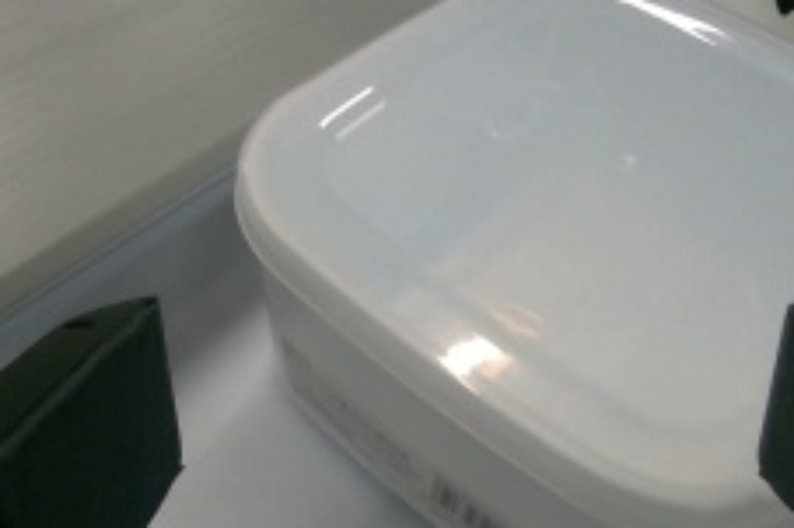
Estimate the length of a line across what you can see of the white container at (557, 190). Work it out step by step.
Physical size ≈ 12.8 cm
Edge pixels: (400, 494), (725, 13)
Size in pixels = √((725 − 400)² + (494 − 13)²) = 581 px
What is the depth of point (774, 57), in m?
0.160
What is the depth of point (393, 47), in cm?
15.5
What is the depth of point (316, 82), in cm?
14.5
